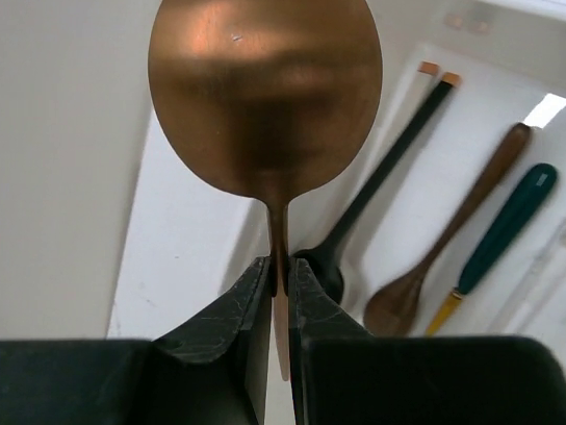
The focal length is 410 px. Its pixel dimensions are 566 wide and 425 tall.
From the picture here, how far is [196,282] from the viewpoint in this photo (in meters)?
0.402

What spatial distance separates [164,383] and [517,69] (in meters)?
0.232

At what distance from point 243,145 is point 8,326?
0.427m

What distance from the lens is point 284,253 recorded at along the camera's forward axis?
134 millimetres

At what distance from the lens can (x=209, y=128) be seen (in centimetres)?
11.0

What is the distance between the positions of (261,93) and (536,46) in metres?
0.158

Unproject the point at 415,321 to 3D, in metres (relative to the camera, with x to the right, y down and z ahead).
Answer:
(0.083, 0.068, 0.249)

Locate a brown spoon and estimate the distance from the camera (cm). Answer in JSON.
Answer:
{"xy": [399, 302], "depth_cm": 24.4}

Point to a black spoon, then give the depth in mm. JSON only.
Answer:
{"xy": [369, 186], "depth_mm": 243}

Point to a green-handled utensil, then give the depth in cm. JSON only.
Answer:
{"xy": [506, 228], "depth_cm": 20.9}

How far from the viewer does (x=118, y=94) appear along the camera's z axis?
391 millimetres

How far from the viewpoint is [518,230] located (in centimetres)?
20.7

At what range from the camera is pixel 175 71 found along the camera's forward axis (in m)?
0.107

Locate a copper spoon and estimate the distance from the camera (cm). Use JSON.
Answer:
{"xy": [263, 82], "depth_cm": 10.3}

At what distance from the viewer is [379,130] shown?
259 mm

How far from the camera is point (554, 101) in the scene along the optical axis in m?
0.199

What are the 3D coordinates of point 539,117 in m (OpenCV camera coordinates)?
(0.131, -0.049, 0.203)

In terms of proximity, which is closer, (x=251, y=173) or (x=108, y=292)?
(x=251, y=173)

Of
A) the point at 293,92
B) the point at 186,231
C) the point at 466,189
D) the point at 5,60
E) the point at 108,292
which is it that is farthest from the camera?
the point at 108,292

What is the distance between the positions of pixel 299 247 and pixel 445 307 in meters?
0.098

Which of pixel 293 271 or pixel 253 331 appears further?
pixel 293 271
